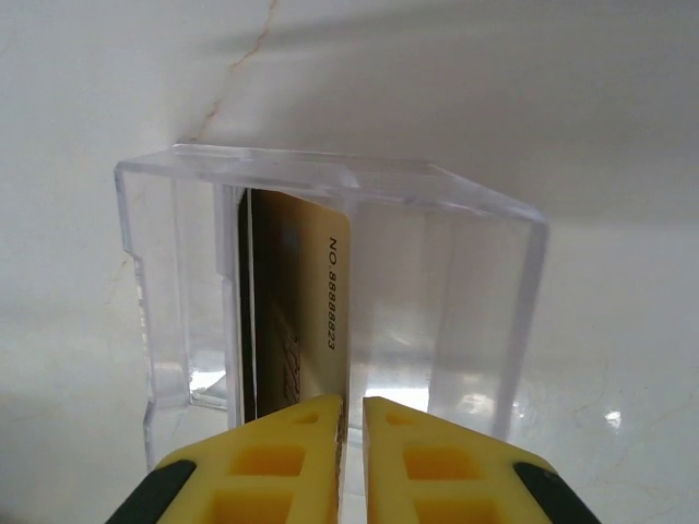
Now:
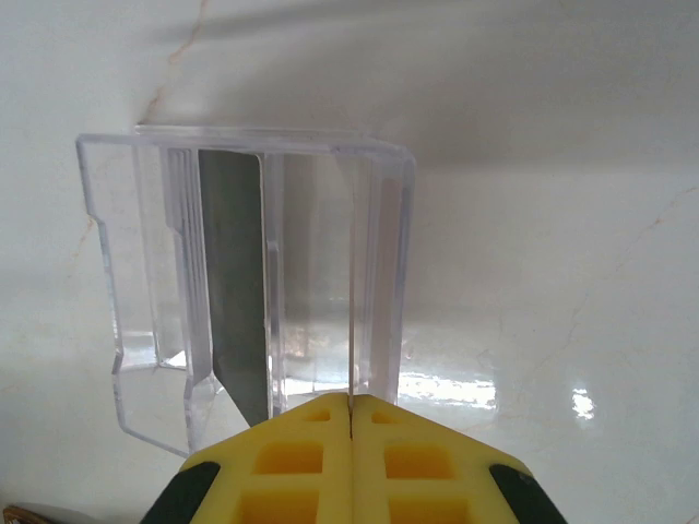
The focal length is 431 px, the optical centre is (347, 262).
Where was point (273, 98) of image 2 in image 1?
[349, 115]
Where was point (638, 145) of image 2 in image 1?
out of view
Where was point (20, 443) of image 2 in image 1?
[48, 473]
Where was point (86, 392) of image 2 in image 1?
[121, 425]
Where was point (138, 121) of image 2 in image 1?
[190, 138]
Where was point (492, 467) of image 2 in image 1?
on the gripper
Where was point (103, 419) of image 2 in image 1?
[138, 454]
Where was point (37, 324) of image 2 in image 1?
[71, 352]
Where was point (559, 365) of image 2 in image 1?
[675, 428]
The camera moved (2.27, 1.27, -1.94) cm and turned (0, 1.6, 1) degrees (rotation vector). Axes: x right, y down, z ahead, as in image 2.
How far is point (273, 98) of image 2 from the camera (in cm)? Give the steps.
Match in image 1: (349, 115)
Lens distortion: small
With the camera's turn undone = (349, 115) rotated by (0, -1.6, -1) degrees = (334, 115)
Parallax in x = 334 - 273 = 61 px
Pixels from centre = 334 - 347 = -13 px
Depth = (focal length * move right - pixels from centre * move ahead) / parallax = (431 * 2.27 - (-13) * (-1.94)) / 61 = (978.37 - 25.22) / 61 = 953.15 / 61 = 15.6 cm
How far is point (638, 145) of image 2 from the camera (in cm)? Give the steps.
Match in image 1: out of view, so can't triangulate
Estimated depth: about 13.1 cm
